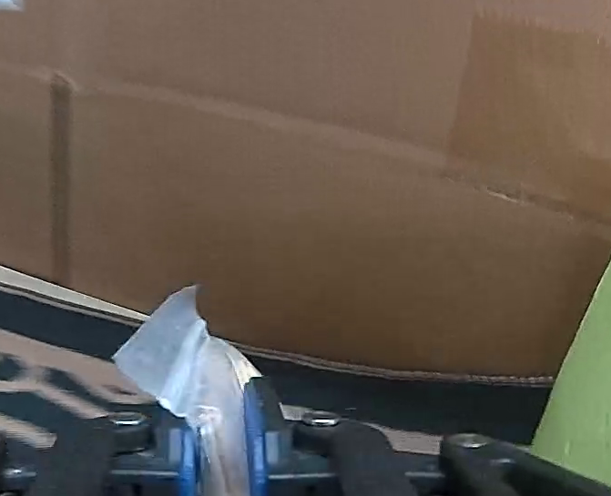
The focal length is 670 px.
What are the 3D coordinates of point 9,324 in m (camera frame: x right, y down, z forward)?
(-0.104, 0.028, 0.224)

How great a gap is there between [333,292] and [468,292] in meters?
0.048

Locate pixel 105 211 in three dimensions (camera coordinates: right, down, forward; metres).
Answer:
(-0.073, -0.013, 0.239)

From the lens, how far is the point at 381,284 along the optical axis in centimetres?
23.7

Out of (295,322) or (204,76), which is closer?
(204,76)

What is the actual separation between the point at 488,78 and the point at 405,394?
4.21 inches

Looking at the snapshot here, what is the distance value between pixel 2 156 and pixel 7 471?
7.14 inches

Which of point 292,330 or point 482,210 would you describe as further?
point 292,330

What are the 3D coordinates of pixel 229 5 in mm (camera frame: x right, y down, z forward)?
(-22, -75, 198)

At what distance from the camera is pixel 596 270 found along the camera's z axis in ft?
0.730

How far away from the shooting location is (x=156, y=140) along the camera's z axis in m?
0.223

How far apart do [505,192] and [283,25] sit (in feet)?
0.290

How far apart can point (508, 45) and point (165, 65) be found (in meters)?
0.108

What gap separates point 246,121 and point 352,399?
9.8 centimetres

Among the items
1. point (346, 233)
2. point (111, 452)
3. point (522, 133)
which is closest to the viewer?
point (111, 452)

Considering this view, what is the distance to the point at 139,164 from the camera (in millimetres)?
228

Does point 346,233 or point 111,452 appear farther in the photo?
point 346,233

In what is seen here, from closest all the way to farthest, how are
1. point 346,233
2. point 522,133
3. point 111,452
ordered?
1. point 111,452
2. point 522,133
3. point 346,233

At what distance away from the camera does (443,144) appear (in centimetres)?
21.0

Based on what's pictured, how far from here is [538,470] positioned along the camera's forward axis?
8.5 centimetres

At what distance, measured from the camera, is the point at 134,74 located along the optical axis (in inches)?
8.38

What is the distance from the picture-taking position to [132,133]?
0.732 feet

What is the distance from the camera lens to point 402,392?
22.7cm
